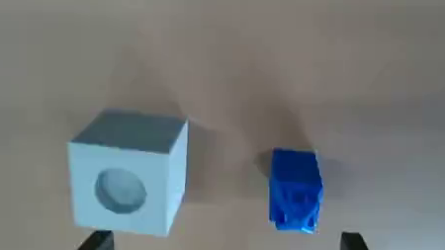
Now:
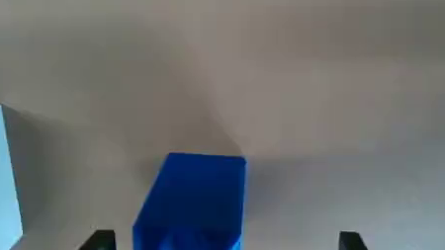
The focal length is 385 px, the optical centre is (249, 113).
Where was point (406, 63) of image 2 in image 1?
[401, 108]
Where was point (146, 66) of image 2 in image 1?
[269, 104]
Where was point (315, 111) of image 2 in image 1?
[354, 130]
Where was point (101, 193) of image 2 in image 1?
[233, 169]
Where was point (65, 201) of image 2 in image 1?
[213, 173]
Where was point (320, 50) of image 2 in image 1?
[358, 101]
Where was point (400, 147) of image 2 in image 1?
[397, 151]
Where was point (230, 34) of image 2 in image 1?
[314, 91]
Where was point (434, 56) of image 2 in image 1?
[416, 106]
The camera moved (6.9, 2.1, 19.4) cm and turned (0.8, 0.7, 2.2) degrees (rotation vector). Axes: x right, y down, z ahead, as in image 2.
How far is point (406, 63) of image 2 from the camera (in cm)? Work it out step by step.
Same point in image 1: (401, 108)
Lens distortion: small
Corrected for the turn = (401, 108) rotated by (-0.8, -0.7, -2.2) degrees = (395, 108)
Disparity in y = 108 − 63 = 45 px
Pixels from centre = 108 − 113 = -5 px
Depth = (focal length × move down − pixels from centre × move ahead) ÷ disparity = (385 × 2.1 − (-5) × 19.4) ÷ 45 = (808.5 − (-97)) ÷ 45 = 905.5 ÷ 45 = 20.1 cm
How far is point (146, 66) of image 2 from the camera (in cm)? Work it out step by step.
Same point in image 1: (269, 104)
Lens distortion: small
Corrected for the turn = (269, 104) rotated by (-0.8, -0.7, -2.2) degrees = (264, 109)
Disparity in x = 264 − 146 = 118 px
Pixels from centre = 264 − 249 = 15 px
Depth = (focal length × move right − pixels from centre × move ahead) ÷ disparity = (385 × 6.9 − 15 × 19.4) ÷ 118 = (2656.5 − 291) ÷ 118 = 2365.5 ÷ 118 = 20.0 cm
